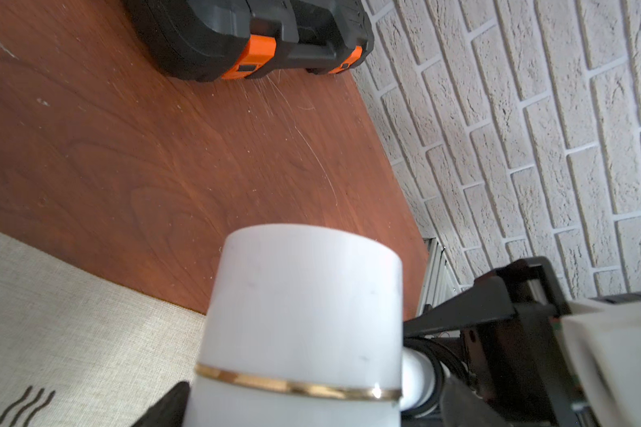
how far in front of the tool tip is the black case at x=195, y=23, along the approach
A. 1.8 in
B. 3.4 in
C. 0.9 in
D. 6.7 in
D.
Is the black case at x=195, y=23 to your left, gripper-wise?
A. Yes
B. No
A.
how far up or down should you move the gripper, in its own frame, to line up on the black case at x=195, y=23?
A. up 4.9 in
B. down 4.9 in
A.
